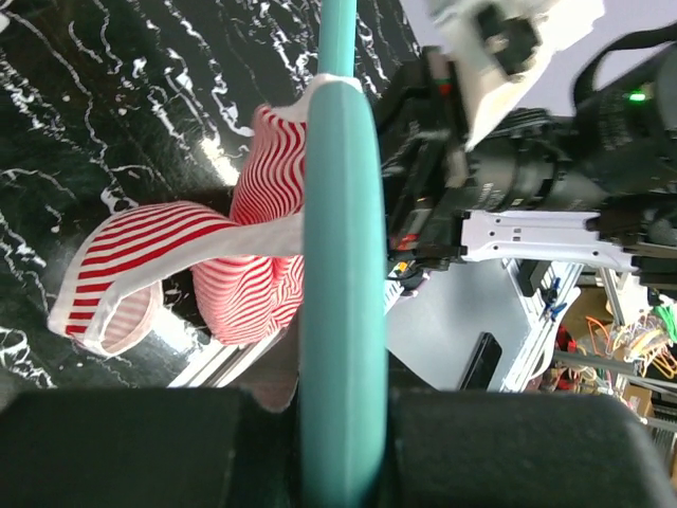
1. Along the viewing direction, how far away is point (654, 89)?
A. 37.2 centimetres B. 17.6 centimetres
B
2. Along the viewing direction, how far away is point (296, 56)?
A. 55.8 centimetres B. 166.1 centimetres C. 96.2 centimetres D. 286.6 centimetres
A
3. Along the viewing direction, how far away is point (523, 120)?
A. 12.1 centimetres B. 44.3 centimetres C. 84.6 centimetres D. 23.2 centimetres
D
